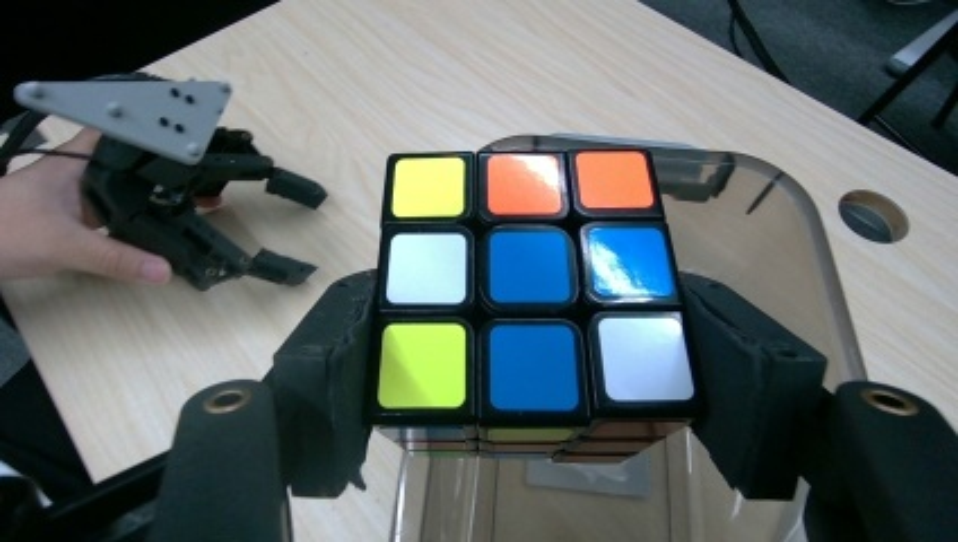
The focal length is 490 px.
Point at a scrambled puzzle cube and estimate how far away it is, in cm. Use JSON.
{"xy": [532, 296], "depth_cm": 8.8}
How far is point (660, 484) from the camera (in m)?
0.280
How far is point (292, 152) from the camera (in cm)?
41.0
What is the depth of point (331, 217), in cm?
37.7
